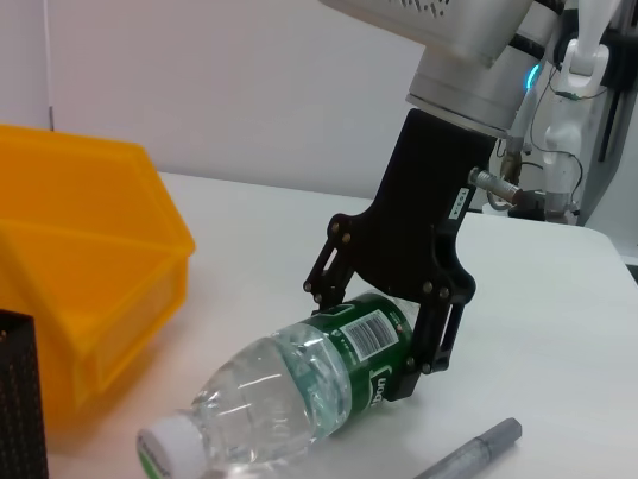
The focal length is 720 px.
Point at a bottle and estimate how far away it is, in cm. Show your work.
Pixel: (297, 383)
Edges: (141, 464), (412, 328)
Size in pixels = sqrt((412 - 141)^2 + (464 - 328)^2) = 303 px
Physical size ≈ 15.3 cm
Distance from the camera = focal length * physical size / size in pixels = 720 * 15.3 / 303 = 36.4 cm
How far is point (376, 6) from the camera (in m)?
0.31
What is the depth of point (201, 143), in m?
0.78
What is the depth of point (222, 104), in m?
0.76
